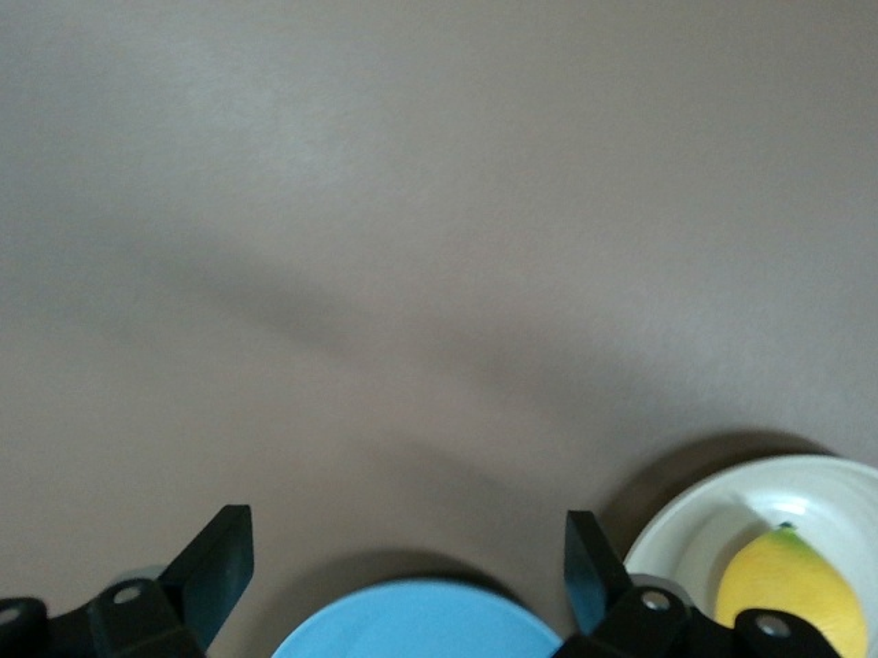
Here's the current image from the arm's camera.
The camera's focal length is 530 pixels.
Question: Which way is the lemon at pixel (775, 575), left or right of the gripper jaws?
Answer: right

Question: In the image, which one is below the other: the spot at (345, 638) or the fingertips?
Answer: the spot at (345, 638)

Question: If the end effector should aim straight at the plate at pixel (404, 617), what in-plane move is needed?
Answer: 0.013 m to the left, 0.118 m down

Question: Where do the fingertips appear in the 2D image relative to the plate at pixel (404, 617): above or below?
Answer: above

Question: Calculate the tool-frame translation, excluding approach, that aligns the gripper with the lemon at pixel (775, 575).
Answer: 0.174 m to the right, 0.065 m down

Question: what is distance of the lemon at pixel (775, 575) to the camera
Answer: about 0.260 m

